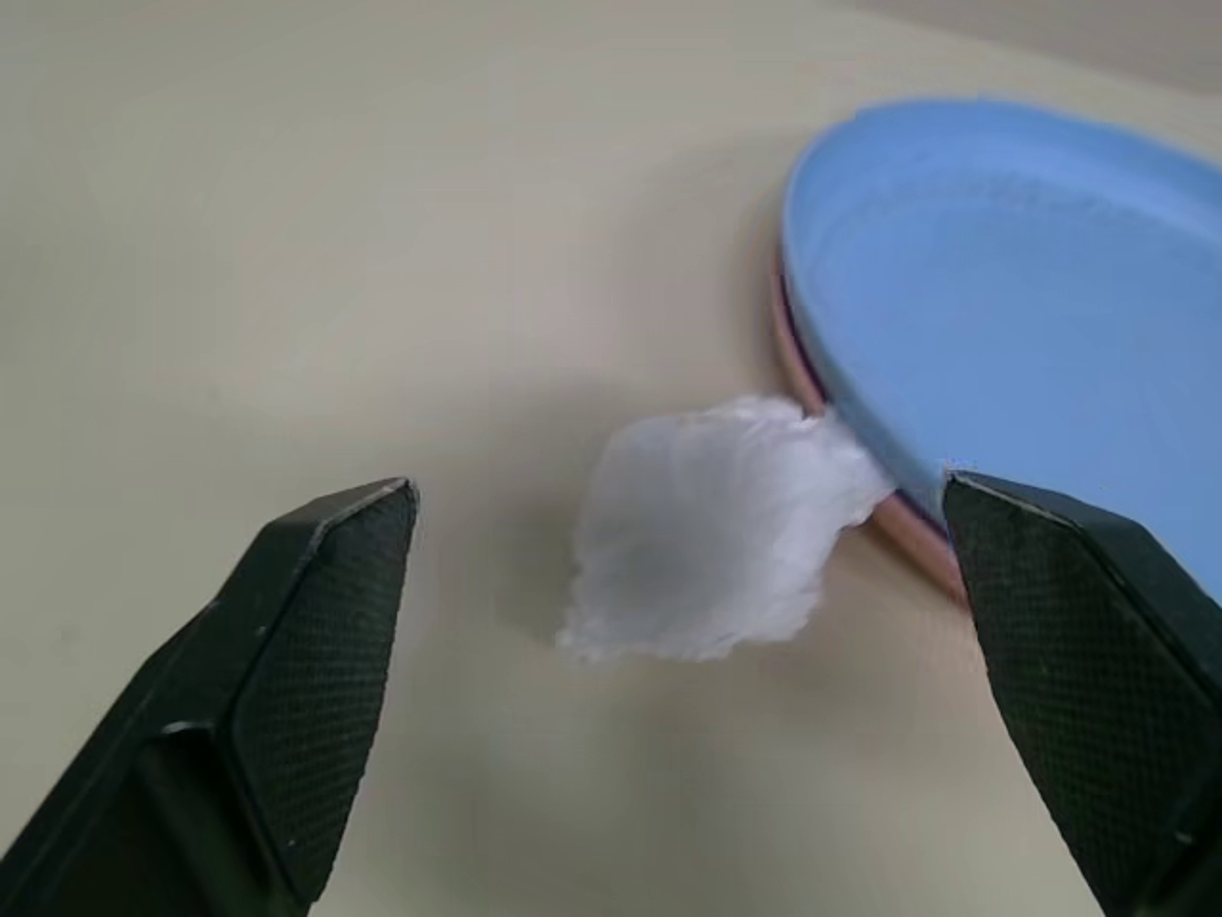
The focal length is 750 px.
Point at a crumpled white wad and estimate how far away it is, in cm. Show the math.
Location: (716, 524)
Edges: (723, 657), (728, 403)
Apparent size = √((728 − 723)² + (657 − 403)²) = 254 px
Real size ≈ 5.0 cm
Depth = focal length × real size ÷ apparent size = 750 × 5.0 ÷ 254 = 14.8 cm
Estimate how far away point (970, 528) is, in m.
0.094
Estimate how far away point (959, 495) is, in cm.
9.7
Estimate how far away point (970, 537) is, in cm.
9.4
